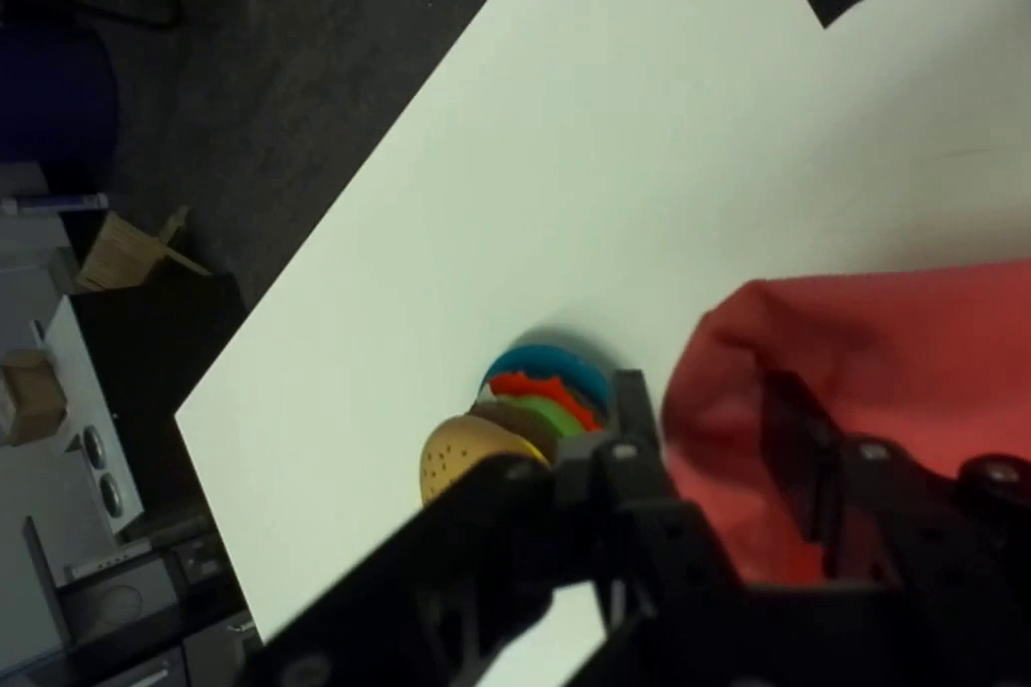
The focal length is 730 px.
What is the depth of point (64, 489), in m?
2.635
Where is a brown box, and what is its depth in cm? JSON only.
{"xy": [28, 395], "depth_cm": 224.0}
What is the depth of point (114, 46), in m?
2.511
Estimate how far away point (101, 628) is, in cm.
226.5
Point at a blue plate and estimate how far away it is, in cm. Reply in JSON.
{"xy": [543, 360], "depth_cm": 30.5}
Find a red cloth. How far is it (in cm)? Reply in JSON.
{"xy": [1022, 358], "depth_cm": 17.4}
